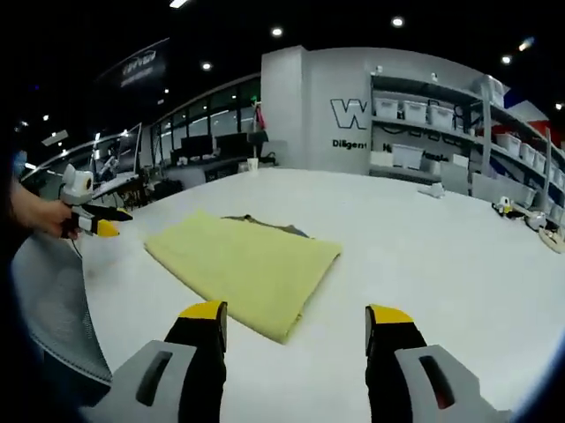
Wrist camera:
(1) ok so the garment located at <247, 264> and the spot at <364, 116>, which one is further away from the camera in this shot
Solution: spot at <364, 116>
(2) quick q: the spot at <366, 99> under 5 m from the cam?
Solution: Yes.
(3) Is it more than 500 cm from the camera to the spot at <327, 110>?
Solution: No.
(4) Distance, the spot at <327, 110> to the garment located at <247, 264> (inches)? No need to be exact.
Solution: 109
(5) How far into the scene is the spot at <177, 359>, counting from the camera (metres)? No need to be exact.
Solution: 0.05
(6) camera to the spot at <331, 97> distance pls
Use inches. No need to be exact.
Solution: 89
